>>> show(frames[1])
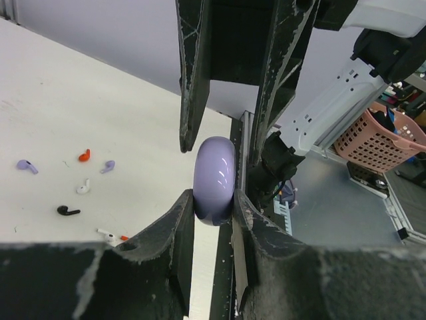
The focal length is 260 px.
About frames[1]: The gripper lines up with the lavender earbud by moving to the left.
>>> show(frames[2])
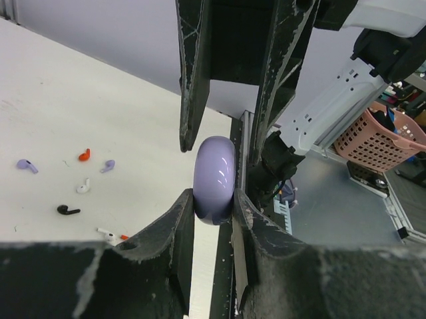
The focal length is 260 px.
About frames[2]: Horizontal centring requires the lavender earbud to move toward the right.
